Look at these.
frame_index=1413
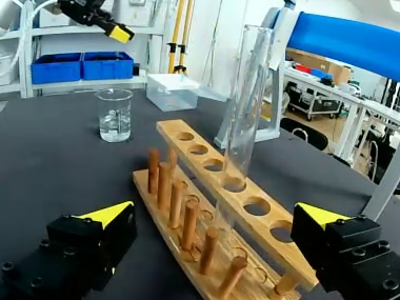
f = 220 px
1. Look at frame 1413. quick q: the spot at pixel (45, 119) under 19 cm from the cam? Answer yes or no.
no
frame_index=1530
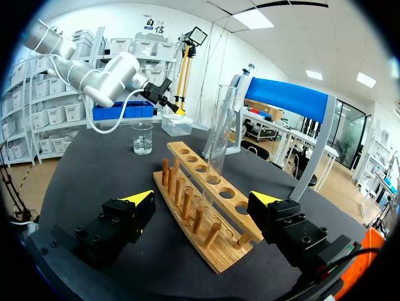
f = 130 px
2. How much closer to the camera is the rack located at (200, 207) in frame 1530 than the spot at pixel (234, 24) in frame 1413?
233.7 cm
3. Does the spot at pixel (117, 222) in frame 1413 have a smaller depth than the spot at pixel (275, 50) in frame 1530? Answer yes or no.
yes
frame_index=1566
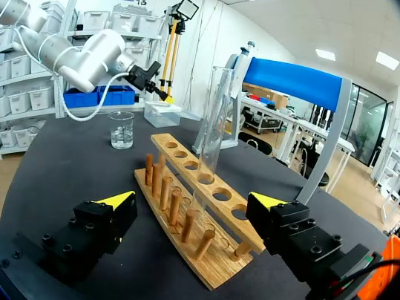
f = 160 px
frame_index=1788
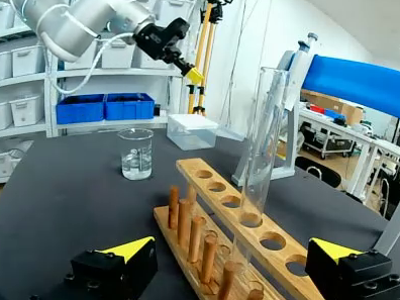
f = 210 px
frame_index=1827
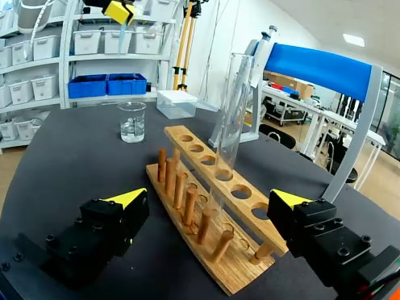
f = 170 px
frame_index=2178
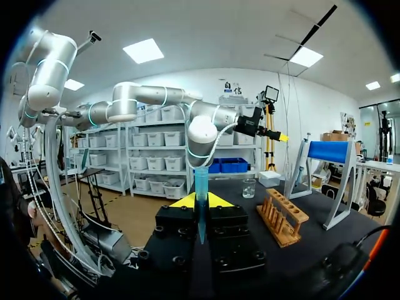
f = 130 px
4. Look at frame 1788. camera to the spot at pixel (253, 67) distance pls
~269.4 cm
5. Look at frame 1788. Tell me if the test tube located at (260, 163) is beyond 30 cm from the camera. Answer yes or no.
no
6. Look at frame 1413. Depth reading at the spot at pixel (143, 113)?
~51.5 cm
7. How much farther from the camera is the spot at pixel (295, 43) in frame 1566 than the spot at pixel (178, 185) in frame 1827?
289.3 cm
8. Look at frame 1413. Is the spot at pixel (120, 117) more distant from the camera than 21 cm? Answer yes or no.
yes
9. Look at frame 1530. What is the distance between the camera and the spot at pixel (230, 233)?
~17.0 cm
